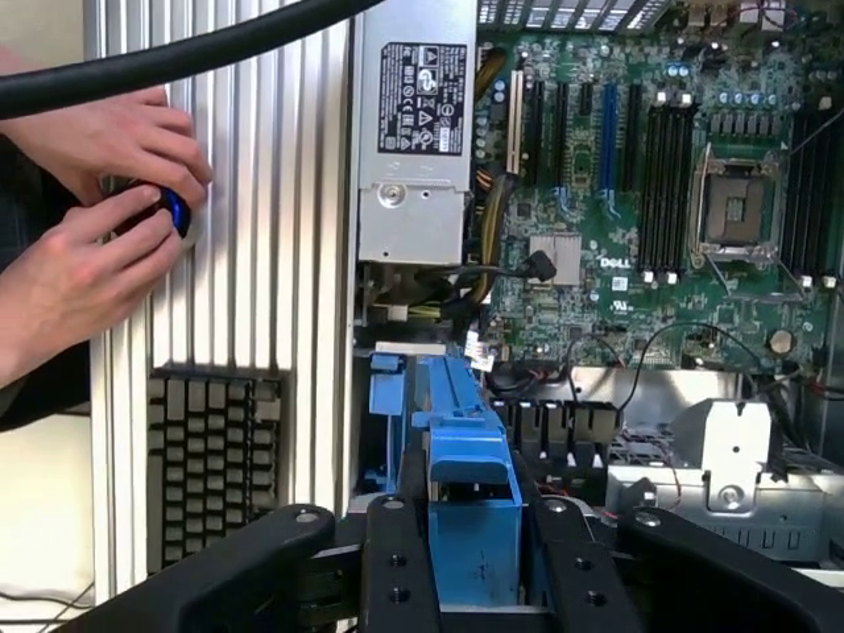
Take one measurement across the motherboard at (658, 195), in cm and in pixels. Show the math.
Real size ≈ 29.0 cm
Edge pixels: (658, 33), (658, 367)
Size in pixels = 367 - 33 = 334 px
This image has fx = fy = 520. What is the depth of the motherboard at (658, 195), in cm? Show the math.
Depth = focal length * real size / size in pixels = 520 * 29.0 / 334 = 45.1 cm
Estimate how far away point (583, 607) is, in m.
0.07
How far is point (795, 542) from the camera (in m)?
0.40
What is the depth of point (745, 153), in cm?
44.7
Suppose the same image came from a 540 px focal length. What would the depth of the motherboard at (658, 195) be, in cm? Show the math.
Depth = focal length * real size / size in pixels = 540 * 29.0 / 334 = 46.9 cm
